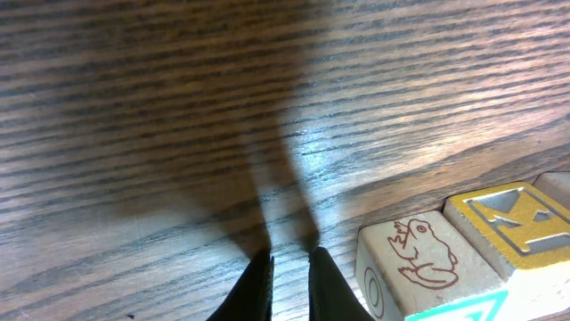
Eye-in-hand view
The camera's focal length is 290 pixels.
To aim the arm at the tan block at column 553, row 182, jog it 91 mm right and 23 mm up.
The gripper's remaining advance to be level with the tan block at column 553, row 182 is 13 mm.
